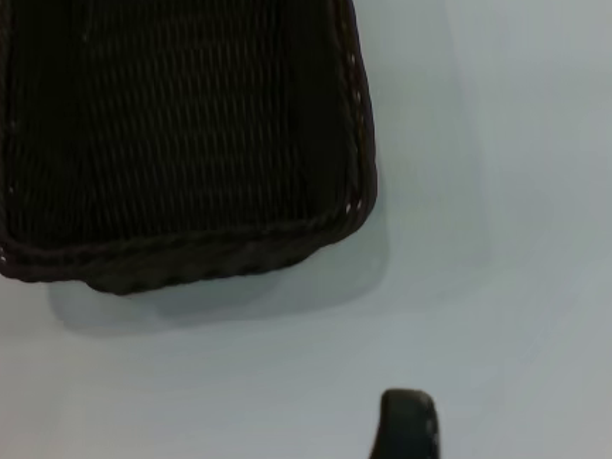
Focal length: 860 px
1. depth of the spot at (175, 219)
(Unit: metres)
0.524 metres
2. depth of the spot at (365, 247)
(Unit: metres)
0.513 metres
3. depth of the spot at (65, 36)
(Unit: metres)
0.561 metres
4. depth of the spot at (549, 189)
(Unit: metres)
0.520 metres
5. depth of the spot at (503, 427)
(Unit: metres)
0.466 metres
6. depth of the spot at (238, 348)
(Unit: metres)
0.494 metres
